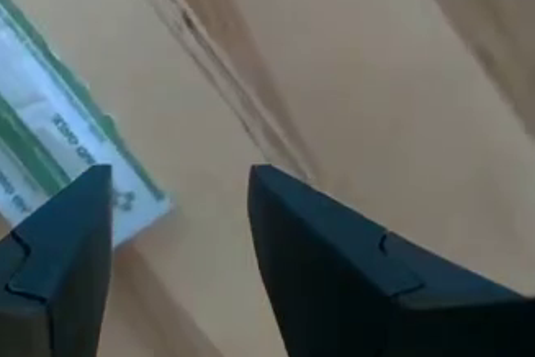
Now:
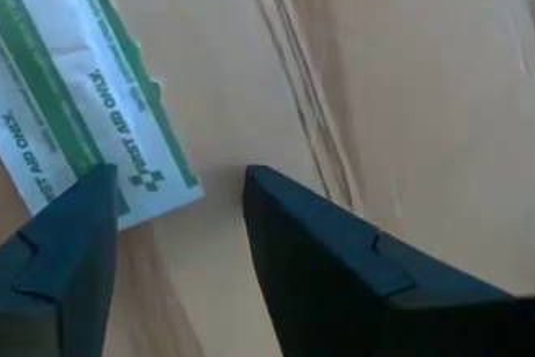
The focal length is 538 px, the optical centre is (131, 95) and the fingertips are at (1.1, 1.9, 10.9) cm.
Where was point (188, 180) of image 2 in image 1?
[156, 195]
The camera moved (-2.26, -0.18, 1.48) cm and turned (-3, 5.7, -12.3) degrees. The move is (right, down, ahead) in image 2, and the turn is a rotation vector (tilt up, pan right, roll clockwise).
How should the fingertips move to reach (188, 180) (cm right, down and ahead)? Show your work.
Same point in image 1: (156, 195)
Lens distortion: small
With the camera's turn undone = (156, 195) rotated by (3, -5.7, 12.3) degrees = (84, 164)
Parallax in x = 84 - 188 = -104 px
Pixels from centre = 84 - 131 = -47 px
Depth = (focal length * move right - pixels from centre * move ahead) / parallax = (538 * (-2.26) - (-47) * 1.48) / (-104) = (-1215.88 - (-69.56)) / (-104) = -1146.32 / (-104) = 11.0 cm
Right of the camera = (x - centre x) * depth / focal length = (188 - 131) * 11.0 / 538 = 1.2 cm
Down from the camera = (y - centre y) * depth / focal length = (180 - 95) * 11.0 / 538 = 1.7 cm
From the fingertips = (right, down, depth) - fingertips = (1.2, 1.7, 11.0) - (1.1, 1.9, 10.9) = (0.1, -0.2, 0.1) cm
Would closing now pinch that exact spot? yes
